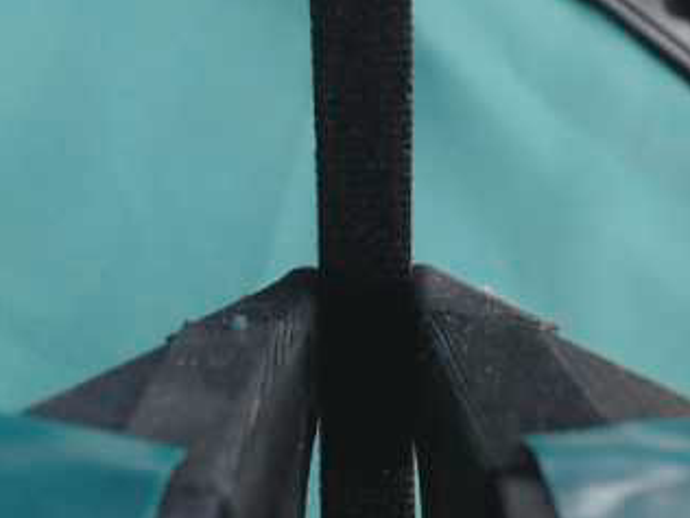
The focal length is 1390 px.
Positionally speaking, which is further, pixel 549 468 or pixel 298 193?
pixel 298 193

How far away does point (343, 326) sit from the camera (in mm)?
150

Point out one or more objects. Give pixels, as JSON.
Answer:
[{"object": "Velcro", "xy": [361, 64]}]

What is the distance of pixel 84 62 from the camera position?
1.414 ft

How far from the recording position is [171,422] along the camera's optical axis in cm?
9.7

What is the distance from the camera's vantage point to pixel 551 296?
508 mm

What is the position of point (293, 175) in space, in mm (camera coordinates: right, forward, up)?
(-17, 463, 28)

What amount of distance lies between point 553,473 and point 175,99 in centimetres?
37.5

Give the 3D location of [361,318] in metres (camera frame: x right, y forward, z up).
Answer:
(0.002, 0.149, -0.006)

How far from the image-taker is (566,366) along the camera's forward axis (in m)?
0.11

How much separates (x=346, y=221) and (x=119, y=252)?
0.27 meters

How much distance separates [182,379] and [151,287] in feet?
0.99

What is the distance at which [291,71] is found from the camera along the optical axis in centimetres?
48.8

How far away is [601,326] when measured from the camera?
1.699 ft

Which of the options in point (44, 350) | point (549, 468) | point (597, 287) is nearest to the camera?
point (549, 468)

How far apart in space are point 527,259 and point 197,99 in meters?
0.14

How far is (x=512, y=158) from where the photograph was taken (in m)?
0.53

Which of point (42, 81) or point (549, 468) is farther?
point (42, 81)
